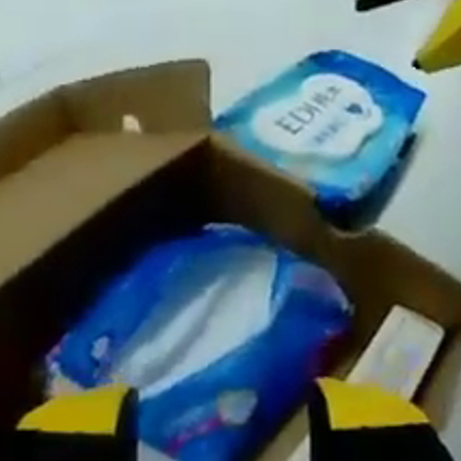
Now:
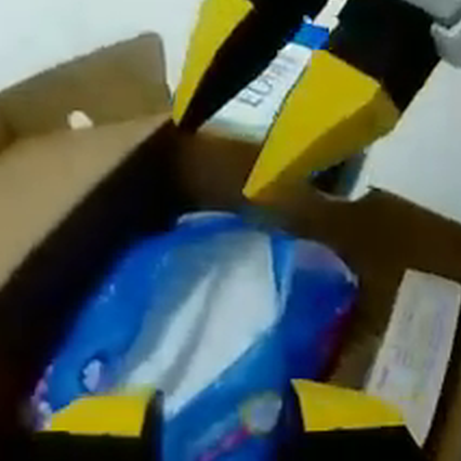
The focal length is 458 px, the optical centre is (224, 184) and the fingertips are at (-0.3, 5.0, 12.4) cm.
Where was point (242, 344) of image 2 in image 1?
[232, 345]
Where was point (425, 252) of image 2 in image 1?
[414, 292]
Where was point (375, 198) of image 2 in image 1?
[376, 237]
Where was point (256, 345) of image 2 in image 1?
[242, 348]
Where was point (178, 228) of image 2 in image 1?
[200, 234]
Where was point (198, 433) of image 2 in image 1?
[178, 413]
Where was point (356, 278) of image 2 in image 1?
[351, 305]
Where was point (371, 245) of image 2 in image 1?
[367, 278]
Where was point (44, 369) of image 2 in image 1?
[62, 335]
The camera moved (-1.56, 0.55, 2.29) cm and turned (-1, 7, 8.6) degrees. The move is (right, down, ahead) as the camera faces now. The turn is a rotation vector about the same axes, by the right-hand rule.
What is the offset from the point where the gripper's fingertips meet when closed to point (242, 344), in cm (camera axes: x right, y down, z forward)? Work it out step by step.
Same point in image 1: (232, 345)
Lens distortion: small
Corrected for the turn = (232, 345) rotated by (1, -7, -8.6) degrees = (200, 338)
Parallax in x = 200 - 242 = -42 px
Pixels from centre = 200 - 224 = -24 px
Depth = (focal length × move right - pixels from centre × move ahead) / parallax = (458 × (-1.56) - (-24) × 2.29) / (-42) = (-714.48 - (-54.96)) / (-42) = -659.52 / (-42) = 15.7 cm
Right of the camera ≈ 0.7 cm
Down from the camera ≈ 5.7 cm
Offset = (right, down, depth) - fingertips = (0.7, 5.7, 15.7) - (-0.3, 5.0, 12.4) = (1.0, 0.7, 3.3) cm
Between the fingers? no
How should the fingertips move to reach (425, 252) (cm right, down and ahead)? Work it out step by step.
Same point in image 1: (414, 292)
Lens distortion: large, but it has little effect on this depth
Corrected for the turn = (414, 292) rotated by (1, -7, -8.6) degrees = (363, 255)
Parallax in x = 363 - 425 = -62 px
Pixels from centre = 363 - 224 = 139 px
Depth = (focal length × move right - pixels from centre × move ahead) / parallax = (458 × (-1.56) - 139 × 2.29) / (-62) = (-714.48 - 318.31) / (-62) = -1032.79 / (-62) = 16.7 cm
Right of the camera ≈ 7.9 cm
Down from the camera ≈ 2.6 cm
Offset = (right, down, depth) - fingertips = (7.9, 2.6, 16.7) - (-0.3, 5.0, 12.4) = (8.2, -2.4, 4.3) cm
Between the fingers? no
